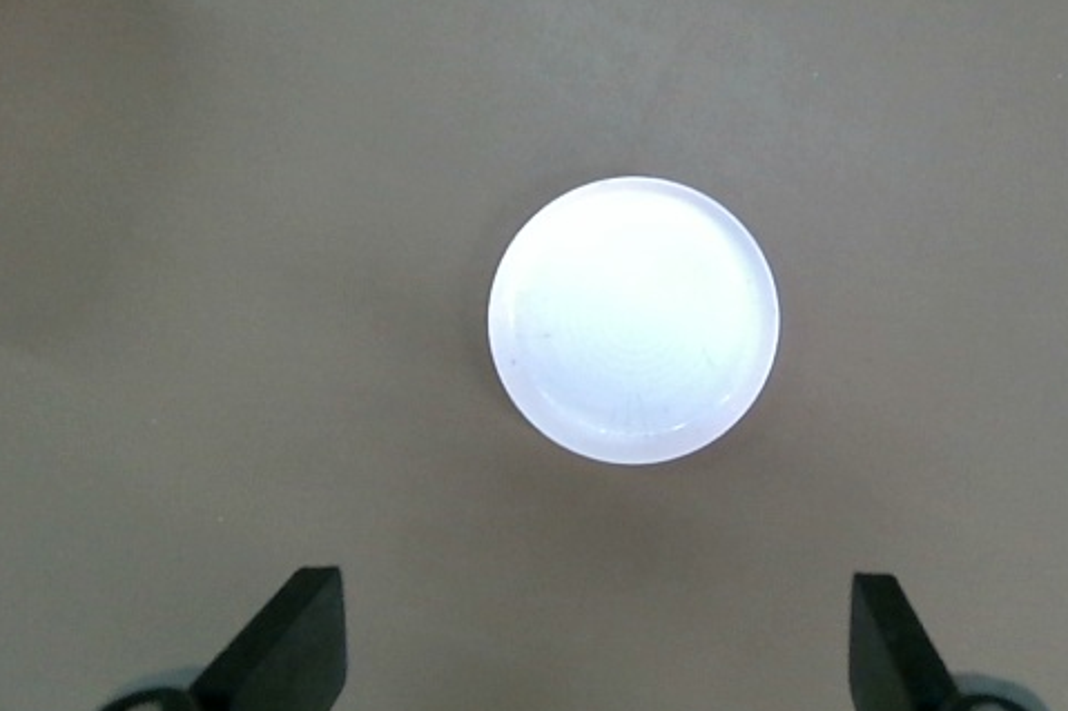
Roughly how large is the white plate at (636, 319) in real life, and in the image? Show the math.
Real size ≈ 18.5 cm
Edges: (489, 320), (777, 320)
Size in the image = 777 - 489 = 288 px
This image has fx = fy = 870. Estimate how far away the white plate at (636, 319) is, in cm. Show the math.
Distance from the camera = focal length * real size / size in the image = 870 * 18.5 / 288 = 55.9 cm
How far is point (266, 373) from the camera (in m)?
0.567
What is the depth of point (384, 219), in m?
0.558
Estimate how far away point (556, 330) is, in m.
0.564
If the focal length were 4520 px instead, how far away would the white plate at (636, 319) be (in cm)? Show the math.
Distance from the camera = focal length * real size / size in the image = 4520 * 18.5 / 288 = 290.3 cm
